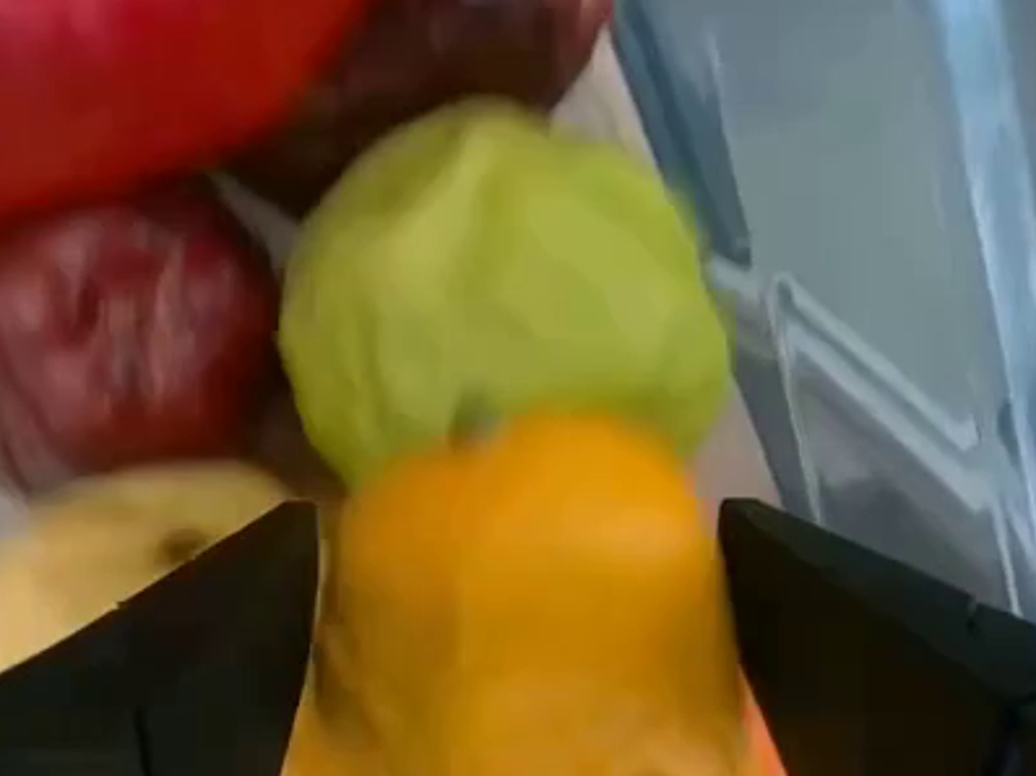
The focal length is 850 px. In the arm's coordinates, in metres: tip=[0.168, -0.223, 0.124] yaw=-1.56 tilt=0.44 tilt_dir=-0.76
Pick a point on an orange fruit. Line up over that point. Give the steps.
Orange fruit: pixel (508, 631)
Spot straight below the gripper: (529, 539)
Offset right in the picture ≈ -0.012 m
Offset up in the picture ≈ -0.004 m
Picture right, in the arm's axes = (cos(yaw), sin(yaw)) = (cos(-1.56), sin(-1.56)) = (0.011, -1.000)
Picture up, in the arm's axes = (-sin(yaw), cos(yaw)) = (1.000, 0.011)
Move = offset right × picture right + offset up × picture up = -0.012 × (0.011, -1.000) + (-0.004) × (1.000, 0.011) = (-0.004, 0.012) m
Goal = tip + move = (0.168, -0.223) + (-0.004, 0.012) = (0.164, -0.211) m
Length of the move = √((-0.004)² + 0.012²) = 0.013 m
Lined up before the move (within 0.02 m)? 0.013 < 0.02, so yes
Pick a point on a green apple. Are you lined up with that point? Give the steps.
Green apple: pixel (498, 279)
Spot straight below the gripper: (529, 539)
Offset right in the picture ≈ -0.004 m
Offset up in the picture ≈ 0.034 m
Picture right, in the arm's axes = (cos(yaw), sin(yaw)) = (cos(-1.56), sin(-1.56)) = (0.011, -1.000)
Picture up, in the arm's axes = (-sin(yaw), cos(yaw)) = (1.000, 0.011)
Move = offset right × picture right + offset up × picture up = -0.004 × (0.011, -1.000) + 0.034 × (1.000, 0.011) = (0.034, 0.004) m
Goal = tip + move = (0.168, -0.223) + (0.034, 0.004) = (0.202, -0.219) m
Length of the move = √(0.034² + 0.004²) = 0.034 m
Lined up (within 0.02 m)? 0.034 ≥ 0.02, so no
